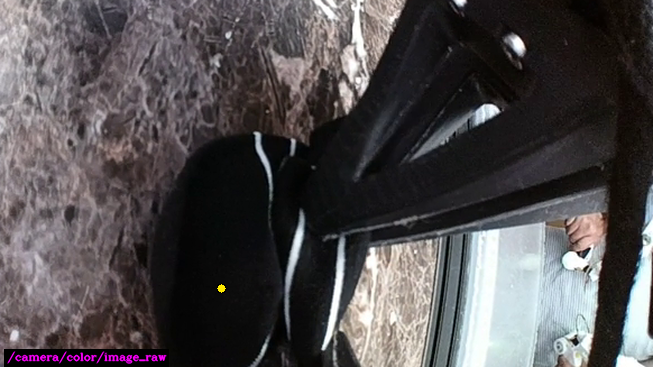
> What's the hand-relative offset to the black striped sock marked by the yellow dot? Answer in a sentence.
Expressed in the hand's own frame, the displacement to the black striped sock marked by the yellow dot is 0.020 metres to the left, 0.022 metres up and 0.002 metres back.
